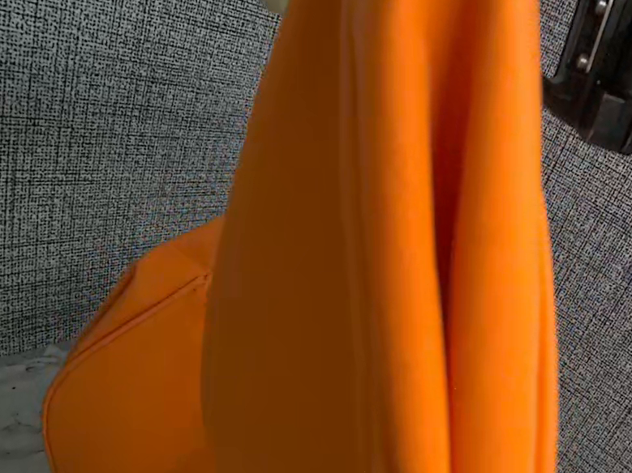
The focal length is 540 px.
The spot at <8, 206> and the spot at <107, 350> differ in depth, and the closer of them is the spot at <107, 350>.
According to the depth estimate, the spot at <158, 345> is 360 millimetres from the camera.
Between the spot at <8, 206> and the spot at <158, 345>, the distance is 340 millimetres.
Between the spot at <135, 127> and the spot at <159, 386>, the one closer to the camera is the spot at <159, 386>.
